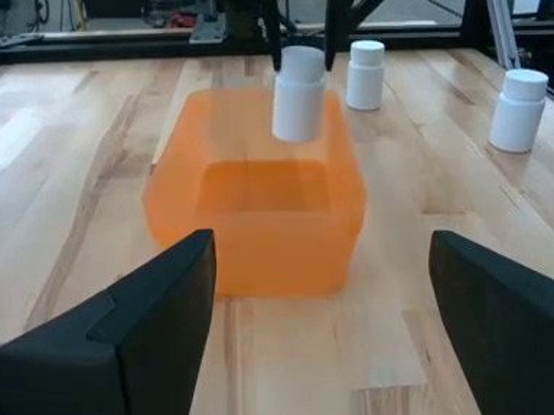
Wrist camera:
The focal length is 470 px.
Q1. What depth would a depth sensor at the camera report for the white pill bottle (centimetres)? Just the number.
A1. 36.4

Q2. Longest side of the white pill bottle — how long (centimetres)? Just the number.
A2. 7.4

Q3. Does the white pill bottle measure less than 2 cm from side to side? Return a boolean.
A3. False

